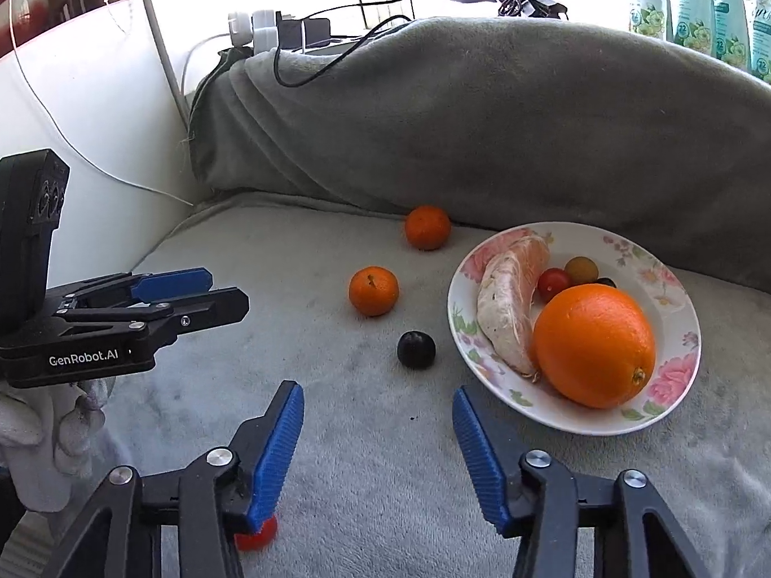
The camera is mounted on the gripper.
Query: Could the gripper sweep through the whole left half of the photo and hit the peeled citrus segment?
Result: no
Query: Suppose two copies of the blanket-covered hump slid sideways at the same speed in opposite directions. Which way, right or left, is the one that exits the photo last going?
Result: left
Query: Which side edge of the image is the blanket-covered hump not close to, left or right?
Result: left
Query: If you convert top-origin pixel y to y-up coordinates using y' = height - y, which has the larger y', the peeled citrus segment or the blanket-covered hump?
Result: the blanket-covered hump
